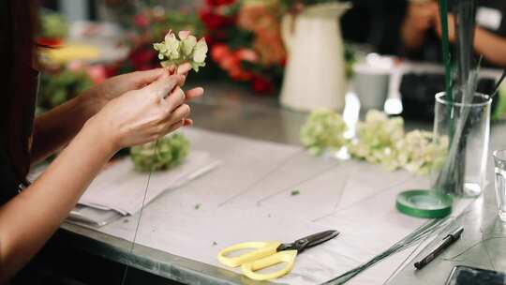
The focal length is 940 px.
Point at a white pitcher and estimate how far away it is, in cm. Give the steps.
Pixel: (315, 58)
Endpoints: (311, 110), (318, 5)
Apparent span = √((318 − 311)² + (110 − 5)²) = 105 px
True span ≈ 26.0 cm
Distance = focal length × true span ÷ apparent span = 940 × 26.0 ÷ 105 = 232.8 cm
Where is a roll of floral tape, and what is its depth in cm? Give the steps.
Pixel: (424, 203)
Endpoints: (396, 202), (451, 205)
Apparent span = √((451 − 396)² + (205 − 202)²) = 55 px
True span ≈ 9.9 cm
Distance = focal length × true span ÷ apparent span = 940 × 9.9 ÷ 55 = 169.2 cm
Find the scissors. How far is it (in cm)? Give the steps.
Pixel: (271, 255)
Endpoints: (222, 263), (338, 234)
Apparent span = √((338 − 222)² + (263 − 234)²) = 120 px
True span ≈ 19.4 cm
Distance = focal length × true span ÷ apparent span = 940 × 19.4 ÷ 120 = 152.0 cm
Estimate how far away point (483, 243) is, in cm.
158.4
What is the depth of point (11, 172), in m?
1.54
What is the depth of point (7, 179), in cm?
153.5
